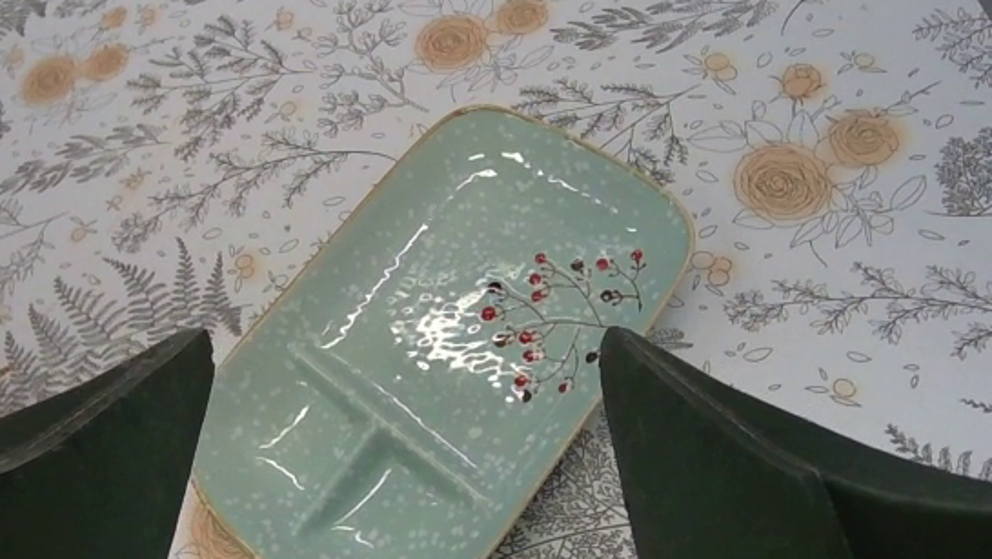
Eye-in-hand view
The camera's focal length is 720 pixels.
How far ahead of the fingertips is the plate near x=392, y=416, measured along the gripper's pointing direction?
58 mm
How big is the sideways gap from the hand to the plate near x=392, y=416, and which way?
6 mm left
